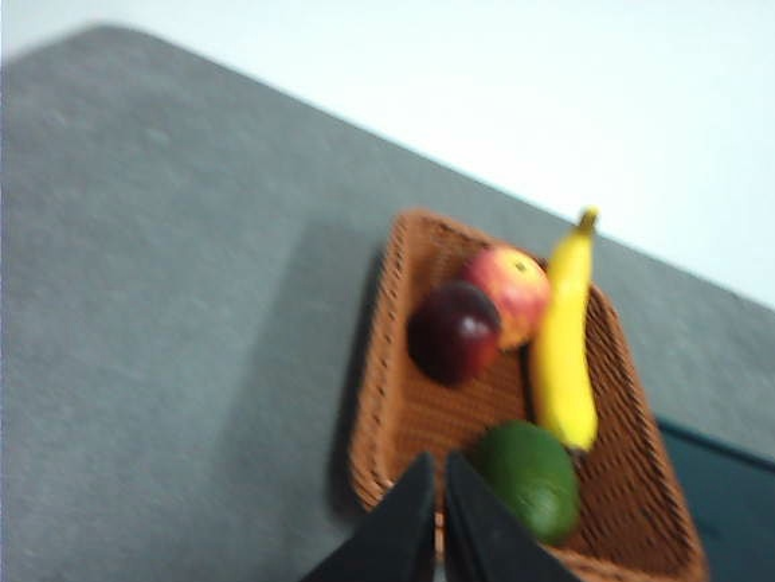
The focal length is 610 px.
Point to the basket, then give the depth in cm.
x=383, y=389, 30.7 cm
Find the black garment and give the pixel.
I don't see the black garment anywhere in the frame.
How far ahead, along the approach direction, is the banana from the gripper fingers?
Approx. 30.3 cm
Where in the image can you see the avocado?
x=533, y=479
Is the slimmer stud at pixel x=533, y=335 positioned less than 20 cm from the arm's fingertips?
I can't find the slimmer stud in this picture.
